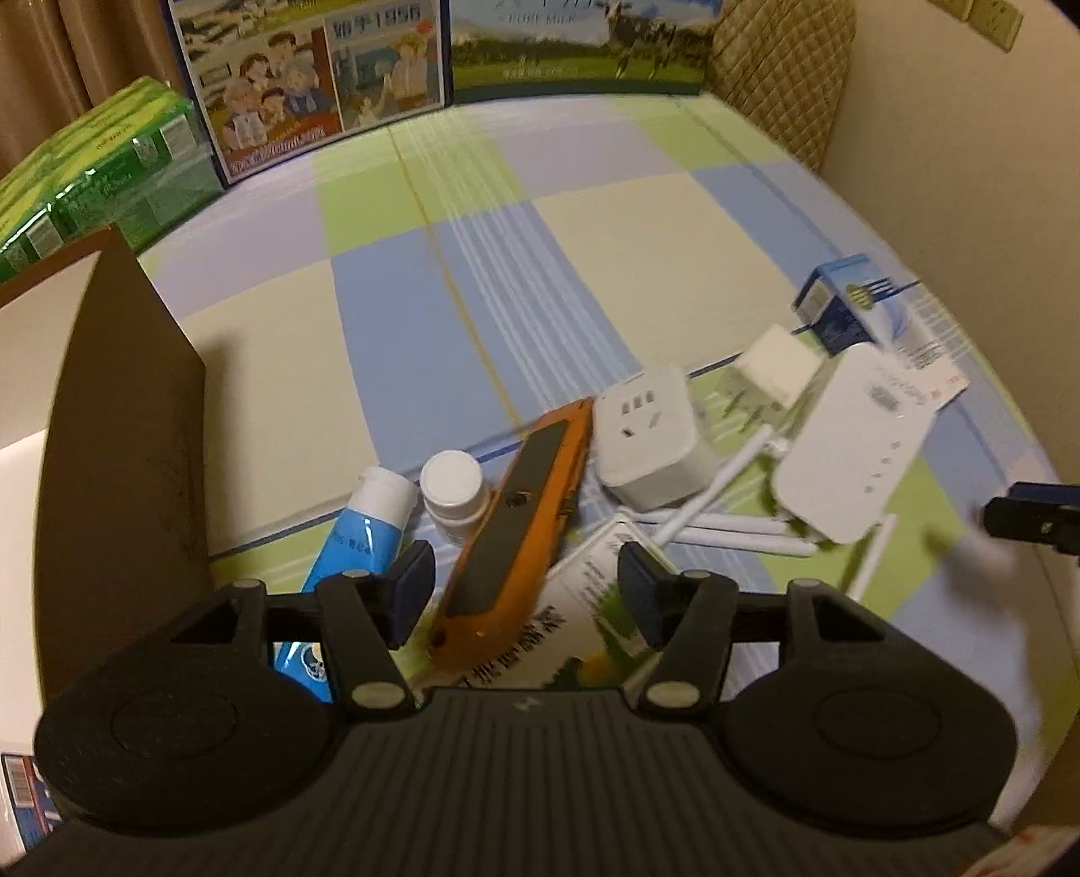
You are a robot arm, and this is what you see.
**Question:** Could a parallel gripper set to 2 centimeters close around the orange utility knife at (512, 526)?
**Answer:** No.

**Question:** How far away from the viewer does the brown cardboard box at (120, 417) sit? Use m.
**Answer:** I'd estimate 0.155 meters.

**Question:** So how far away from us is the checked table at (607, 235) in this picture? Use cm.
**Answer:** I'd say 32.3 centimeters.

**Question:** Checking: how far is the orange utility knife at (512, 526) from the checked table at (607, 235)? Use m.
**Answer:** Somewhere around 0.225 meters.

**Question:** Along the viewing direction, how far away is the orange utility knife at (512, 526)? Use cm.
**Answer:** About 18.7 centimeters.

